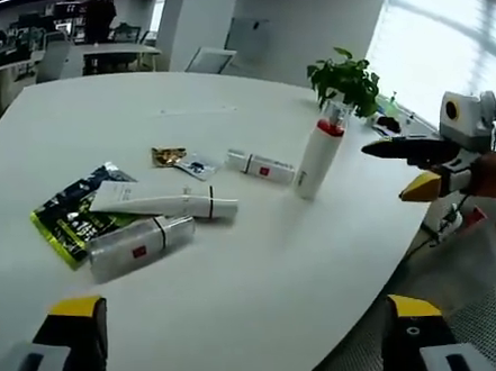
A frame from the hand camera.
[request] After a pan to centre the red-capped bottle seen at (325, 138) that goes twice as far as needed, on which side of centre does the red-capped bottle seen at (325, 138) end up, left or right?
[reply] left
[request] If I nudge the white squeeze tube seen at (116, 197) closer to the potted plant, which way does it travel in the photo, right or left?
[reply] right
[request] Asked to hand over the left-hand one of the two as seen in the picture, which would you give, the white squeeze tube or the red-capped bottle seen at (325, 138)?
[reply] the white squeeze tube
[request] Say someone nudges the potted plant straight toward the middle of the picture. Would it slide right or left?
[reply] left
